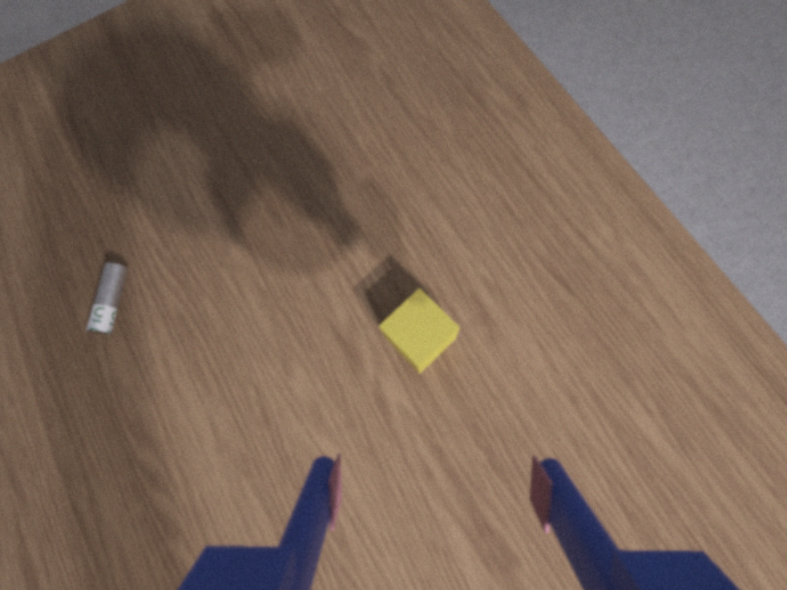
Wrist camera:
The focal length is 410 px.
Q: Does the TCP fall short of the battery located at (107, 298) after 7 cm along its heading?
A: yep
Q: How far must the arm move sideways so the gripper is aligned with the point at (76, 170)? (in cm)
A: left 27.8 cm
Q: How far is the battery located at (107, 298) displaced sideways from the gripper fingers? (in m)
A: left 0.221 m
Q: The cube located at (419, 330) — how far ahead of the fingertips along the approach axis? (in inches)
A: 4.8 in
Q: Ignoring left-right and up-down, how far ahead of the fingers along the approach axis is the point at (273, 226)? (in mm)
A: 197 mm
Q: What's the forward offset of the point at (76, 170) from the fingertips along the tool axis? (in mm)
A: 229 mm
